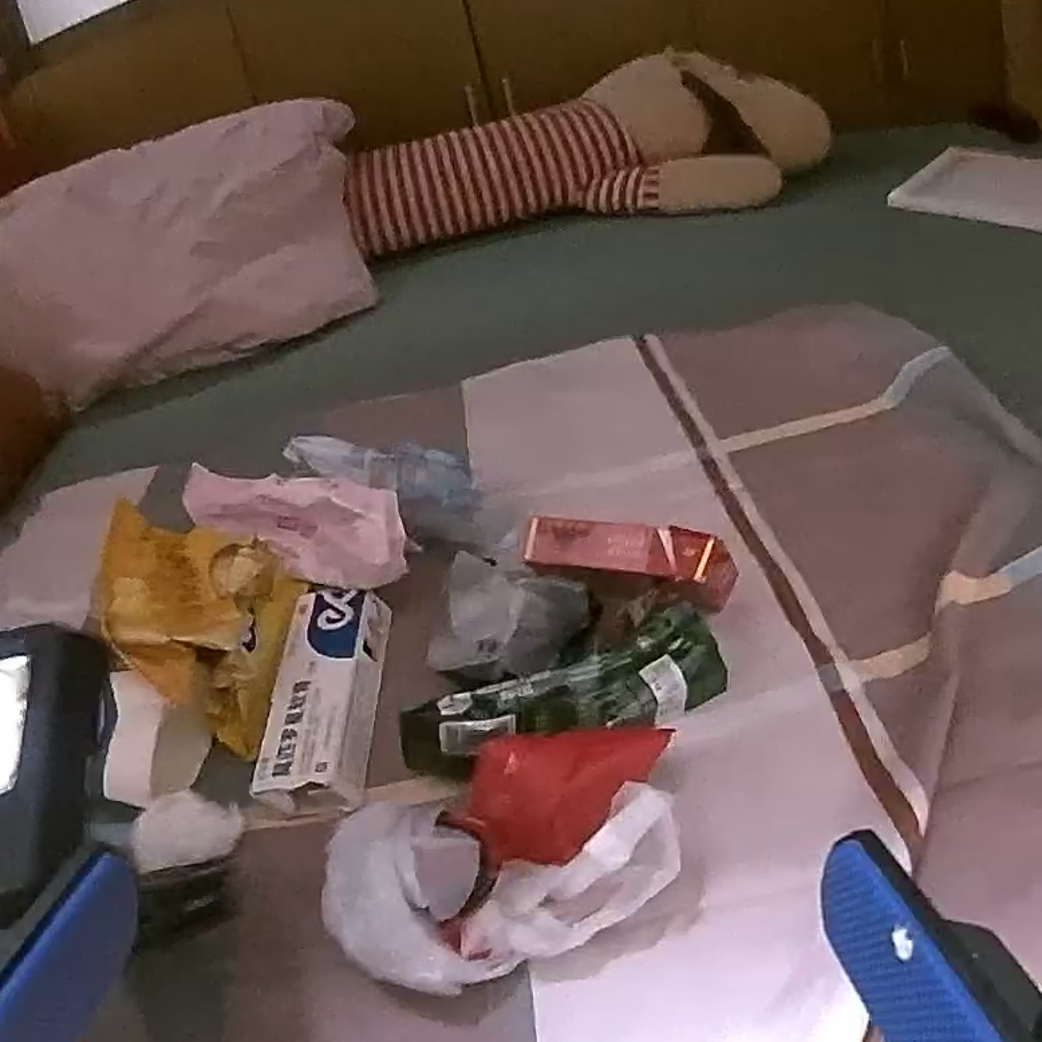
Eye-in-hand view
(1) What's the depth to the pink plastic wrapper at <335, 535>? Use a full sentence.
Solution: The scene depth at the pink plastic wrapper at <335, 535> is 43.1 centimeters.
(2) Does the pink plastic wrapper at <335, 535> fit in 2 centimeters of space side to side?
Solution: No
